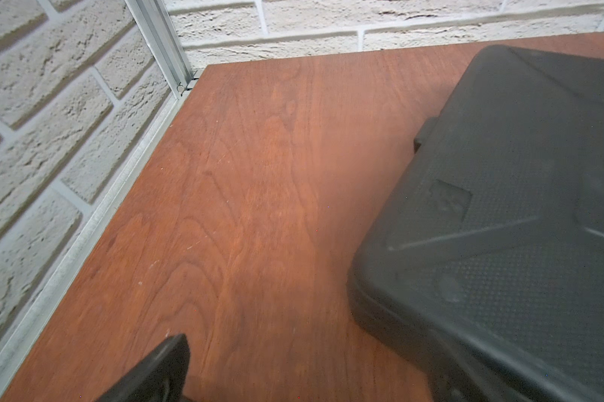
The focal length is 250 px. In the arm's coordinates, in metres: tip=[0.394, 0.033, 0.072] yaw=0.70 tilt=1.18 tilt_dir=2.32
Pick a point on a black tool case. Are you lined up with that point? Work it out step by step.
Black tool case: pixel (513, 272)
Going straight down, the gripper lands at: (322, 371)
Error right in the image ≈ 0.082 m
Error up in the image ≈ 0.020 m
Image right, in the arm's axes = (cos(yaw), sin(yaw)) = (cos(0.70), sin(0.70)) = (0.765, 0.644)
Image up, in the arm's axes = (-sin(yaw), cos(yaw)) = (-0.644, 0.765)
Move = error right × image right + error up × image up = 0.082 × (0.765, 0.644) + 0.020 × (-0.644, 0.765) = (0.050, 0.068) m
Target = tip + move = (0.394, 0.033) + (0.050, 0.068) = (0.444, 0.101) m
Distance to move = √(0.050² + 0.068²) = 0.084 m
Lined up (within 0.02 m)? 0.084 ≥ 0.02, so no
